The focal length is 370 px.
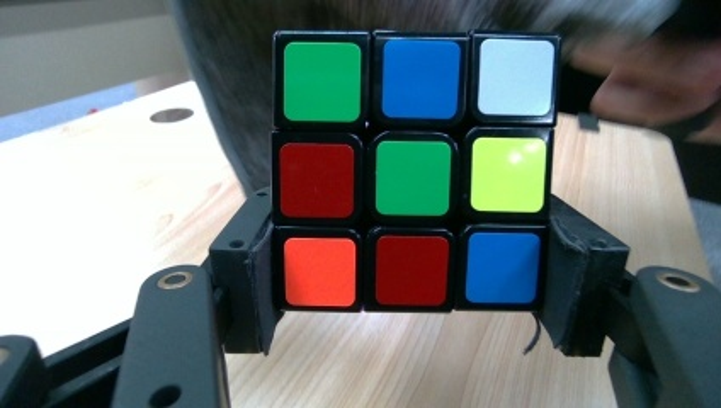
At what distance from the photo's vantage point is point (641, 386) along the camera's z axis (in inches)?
2.41

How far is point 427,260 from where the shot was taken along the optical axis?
0.268ft

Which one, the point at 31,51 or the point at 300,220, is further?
the point at 31,51

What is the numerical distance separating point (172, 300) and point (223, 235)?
1.7 cm

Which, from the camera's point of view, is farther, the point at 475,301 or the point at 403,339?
the point at 403,339

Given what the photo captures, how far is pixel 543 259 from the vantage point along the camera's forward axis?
0.269ft

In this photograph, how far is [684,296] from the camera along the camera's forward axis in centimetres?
6.2

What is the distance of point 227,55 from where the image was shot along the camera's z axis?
0.496 ft

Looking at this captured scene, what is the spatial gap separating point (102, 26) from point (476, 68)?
178.5 centimetres

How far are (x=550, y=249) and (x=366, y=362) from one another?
13.0 centimetres

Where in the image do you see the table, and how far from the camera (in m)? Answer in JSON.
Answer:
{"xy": [102, 204], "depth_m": 0.287}

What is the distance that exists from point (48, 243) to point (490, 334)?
0.953 ft

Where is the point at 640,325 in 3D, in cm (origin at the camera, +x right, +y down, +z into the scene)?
(4.7, 2.1, 6.2)

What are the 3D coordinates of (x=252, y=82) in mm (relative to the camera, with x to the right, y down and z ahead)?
(-46, -51, 156)

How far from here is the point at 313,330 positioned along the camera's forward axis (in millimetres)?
198

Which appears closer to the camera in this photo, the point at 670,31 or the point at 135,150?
the point at 670,31

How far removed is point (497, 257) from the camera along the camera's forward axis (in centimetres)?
8.2

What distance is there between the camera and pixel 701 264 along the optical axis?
0.807 feet
